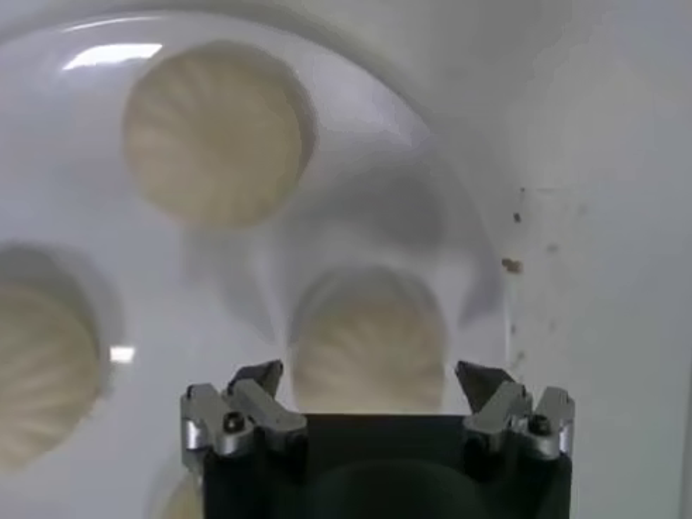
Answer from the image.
For the point at 626,318 and the point at 4,248, which is farther from the camera?
Answer:
It's the point at 626,318.
From where this photo was taken, how far away is the point at 544,217?
Answer:
Depth: 277 millimeters.
How far from the camera would you say the point at 195,292 is?
Answer:
Depth: 228 millimeters.
ok so the point at 516,44 and the point at 89,200, which one is further away from the camera in this shot
Answer:
The point at 516,44 sits farther back.
Would you say the point at 326,282 sits under 100 millimeters away from the camera?
Answer:
No
What distance is there between the point at 626,318 and the point at 516,44?
Answer:
184 millimeters
How far off is the point at 89,200 from the point at 4,248?
Answer:
They're about 40 millimeters apart.
